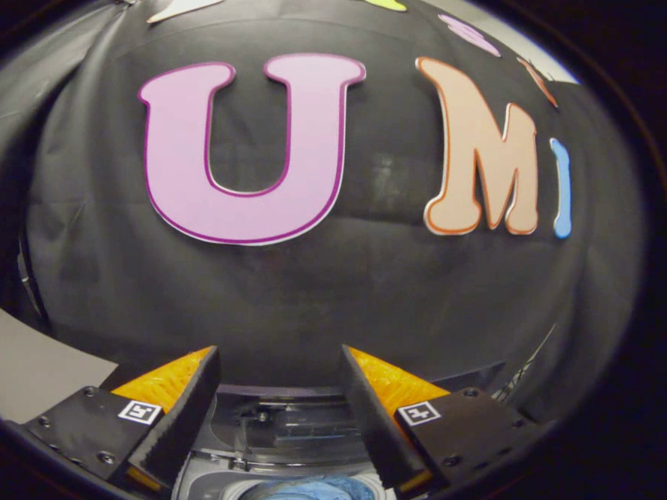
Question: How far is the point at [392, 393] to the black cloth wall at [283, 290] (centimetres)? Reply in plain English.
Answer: Estimated: 26 cm.

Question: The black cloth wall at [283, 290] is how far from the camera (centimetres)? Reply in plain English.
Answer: The depth is 33 cm.

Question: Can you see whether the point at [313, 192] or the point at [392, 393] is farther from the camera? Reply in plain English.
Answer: The point at [313, 192] is deeper.

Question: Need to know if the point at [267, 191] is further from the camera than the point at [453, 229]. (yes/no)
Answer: no

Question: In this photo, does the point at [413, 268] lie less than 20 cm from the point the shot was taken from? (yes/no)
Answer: no

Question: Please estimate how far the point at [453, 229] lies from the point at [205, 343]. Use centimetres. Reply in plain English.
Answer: Around 44 cm.

